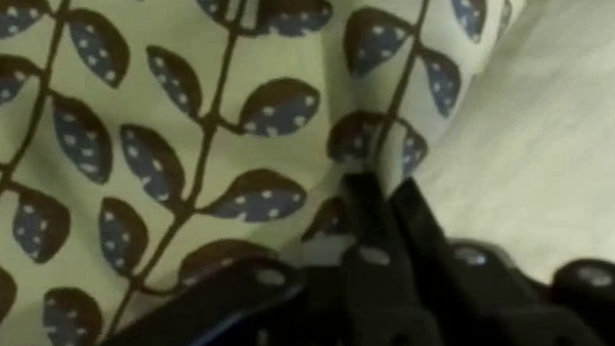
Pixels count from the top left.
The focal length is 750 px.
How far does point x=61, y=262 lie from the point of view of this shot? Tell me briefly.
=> Maybe 0.156 m.
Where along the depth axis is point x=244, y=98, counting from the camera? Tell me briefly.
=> Maybe 0.151 m.
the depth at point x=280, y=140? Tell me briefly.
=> 0.152 m.
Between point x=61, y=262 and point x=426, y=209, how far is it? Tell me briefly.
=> I get 0.076 m.
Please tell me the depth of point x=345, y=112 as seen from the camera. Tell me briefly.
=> 0.150 m.
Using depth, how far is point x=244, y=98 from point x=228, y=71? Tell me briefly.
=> The distance is about 0.006 m.
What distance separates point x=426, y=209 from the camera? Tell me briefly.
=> Maybe 0.151 m.
